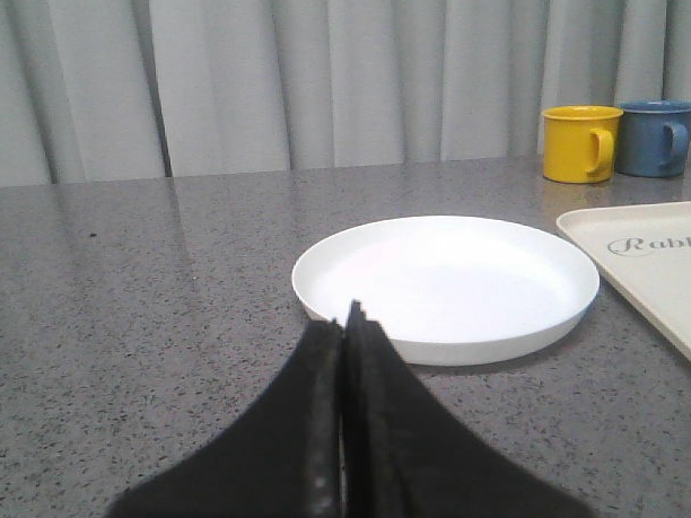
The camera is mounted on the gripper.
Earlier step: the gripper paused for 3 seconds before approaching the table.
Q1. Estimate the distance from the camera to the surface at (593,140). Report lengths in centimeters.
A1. 53.1cm

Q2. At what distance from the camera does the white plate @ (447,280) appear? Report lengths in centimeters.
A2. 37.4cm

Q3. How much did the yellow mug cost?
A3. Can't tell from the photo

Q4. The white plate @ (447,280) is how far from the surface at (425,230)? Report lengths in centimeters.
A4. 6.9cm

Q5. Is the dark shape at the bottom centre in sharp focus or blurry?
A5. Blurry

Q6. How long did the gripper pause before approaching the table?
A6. 3 seconds

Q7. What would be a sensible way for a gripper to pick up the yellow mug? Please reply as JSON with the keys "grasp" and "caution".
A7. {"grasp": "close the jaws on the handle or across the body and lift straight up", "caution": "avoid knocking the mug beside it"}

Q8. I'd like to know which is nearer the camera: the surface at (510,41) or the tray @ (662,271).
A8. the tray @ (662,271)

